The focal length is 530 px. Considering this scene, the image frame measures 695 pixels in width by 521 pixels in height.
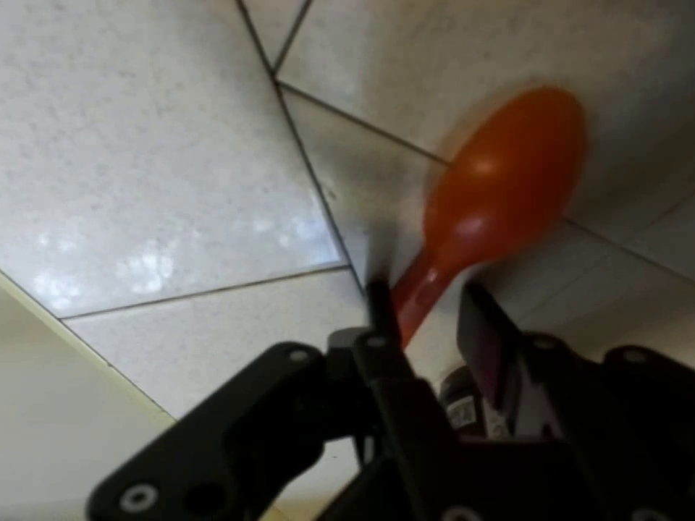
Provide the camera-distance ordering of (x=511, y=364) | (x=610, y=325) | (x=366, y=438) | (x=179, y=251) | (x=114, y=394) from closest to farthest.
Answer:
(x=366, y=438), (x=511, y=364), (x=179, y=251), (x=610, y=325), (x=114, y=394)

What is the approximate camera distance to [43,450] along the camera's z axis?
0.441 metres

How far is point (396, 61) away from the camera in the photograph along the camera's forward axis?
0.373ft

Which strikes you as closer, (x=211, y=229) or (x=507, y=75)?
(x=507, y=75)

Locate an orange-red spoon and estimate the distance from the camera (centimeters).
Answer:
(503, 181), 12.7 centimeters

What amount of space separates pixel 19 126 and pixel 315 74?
0.235ft

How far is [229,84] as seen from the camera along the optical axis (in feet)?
0.382

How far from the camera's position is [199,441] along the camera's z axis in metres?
0.092

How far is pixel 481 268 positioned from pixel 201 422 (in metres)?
0.099

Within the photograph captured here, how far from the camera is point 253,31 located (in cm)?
10.8

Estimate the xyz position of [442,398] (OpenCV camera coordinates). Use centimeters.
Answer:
(3.6, 5.3, 20.5)

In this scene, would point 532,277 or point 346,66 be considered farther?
point 532,277

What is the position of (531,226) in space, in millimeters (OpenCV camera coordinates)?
(46, -8, 135)

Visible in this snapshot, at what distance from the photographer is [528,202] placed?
0.129m

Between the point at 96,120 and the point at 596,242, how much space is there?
0.450 ft

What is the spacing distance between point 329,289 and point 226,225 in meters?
0.040

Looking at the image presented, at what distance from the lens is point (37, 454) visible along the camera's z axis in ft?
1.449

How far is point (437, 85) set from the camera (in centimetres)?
11.8

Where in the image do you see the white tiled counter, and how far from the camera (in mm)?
(163, 167), 133 mm
